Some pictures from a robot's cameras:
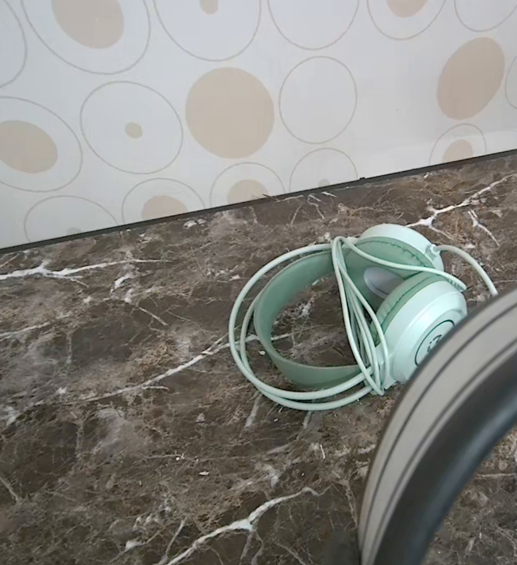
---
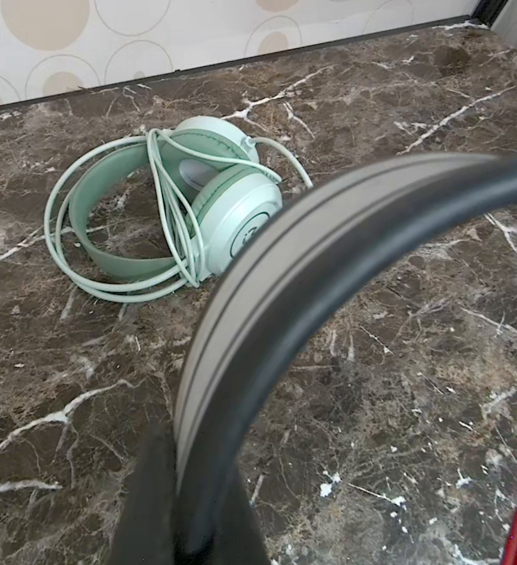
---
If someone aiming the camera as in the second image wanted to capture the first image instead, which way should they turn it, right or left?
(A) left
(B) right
(A)
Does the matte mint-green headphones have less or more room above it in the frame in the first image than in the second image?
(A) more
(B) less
(A)
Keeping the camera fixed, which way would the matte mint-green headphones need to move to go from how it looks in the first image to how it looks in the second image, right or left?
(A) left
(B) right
(A)
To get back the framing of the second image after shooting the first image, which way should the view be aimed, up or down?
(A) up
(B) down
(B)
